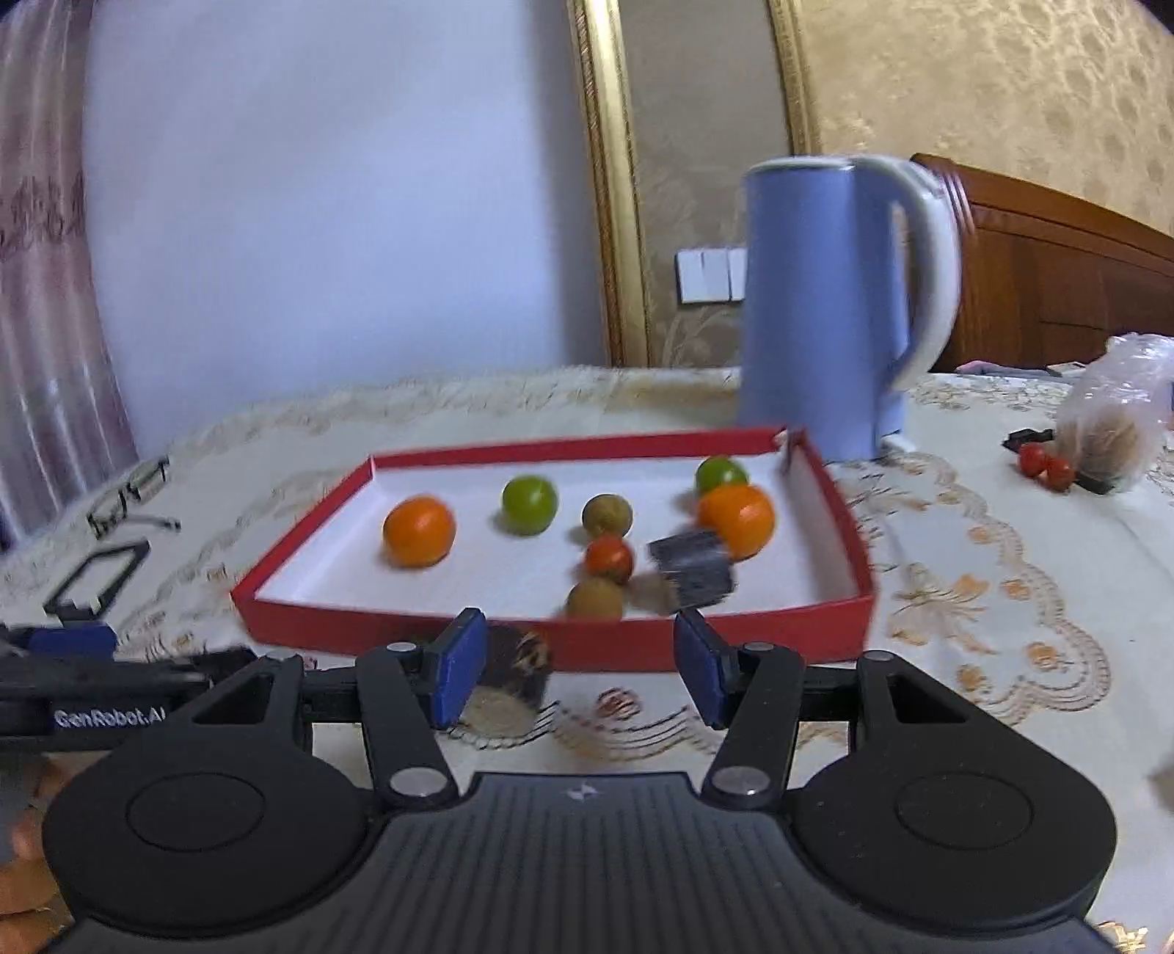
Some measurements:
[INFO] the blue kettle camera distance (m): 0.350
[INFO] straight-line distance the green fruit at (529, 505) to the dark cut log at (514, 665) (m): 0.140
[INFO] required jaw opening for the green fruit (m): 0.035
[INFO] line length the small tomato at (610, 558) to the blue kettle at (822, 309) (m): 0.240
